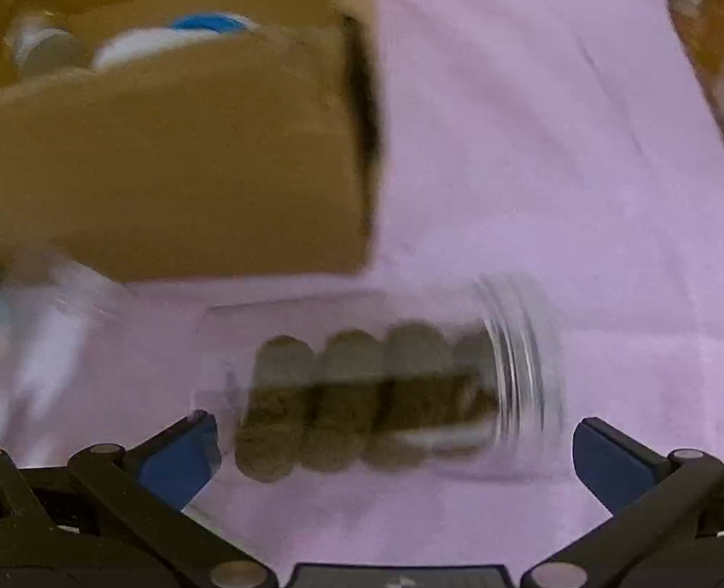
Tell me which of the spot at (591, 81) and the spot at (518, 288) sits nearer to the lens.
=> spot at (518, 288)
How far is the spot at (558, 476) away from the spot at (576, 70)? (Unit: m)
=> 0.19
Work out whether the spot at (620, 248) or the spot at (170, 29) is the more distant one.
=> spot at (170, 29)
